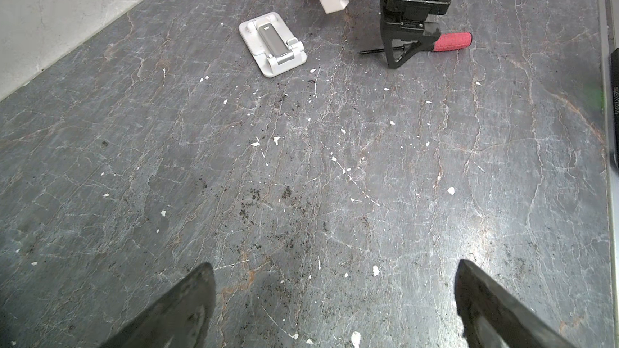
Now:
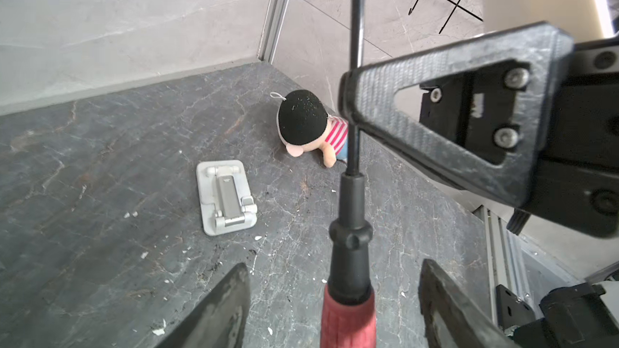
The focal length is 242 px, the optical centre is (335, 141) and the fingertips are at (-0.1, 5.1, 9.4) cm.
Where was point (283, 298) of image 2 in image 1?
[348, 108]
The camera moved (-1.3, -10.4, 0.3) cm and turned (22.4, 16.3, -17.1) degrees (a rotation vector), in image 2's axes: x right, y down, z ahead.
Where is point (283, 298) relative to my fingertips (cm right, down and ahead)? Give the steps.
Same point in image 1: (348, 108)
Lens distortion: small, but non-square pixels can throw off triangulation
Estimated depth ≈ 29.1 cm
Right of the camera ≈ -6.3 cm
Down from the camera ≈ 17.6 cm
From the fingertips = (right, down, depth) - fingertips = (-6.3, 17.6, 29.1) - (-0.1, 5.1, 9.4) = (-6.2, 12.5, 19.7) cm
Is that point where the fingertips would close? no
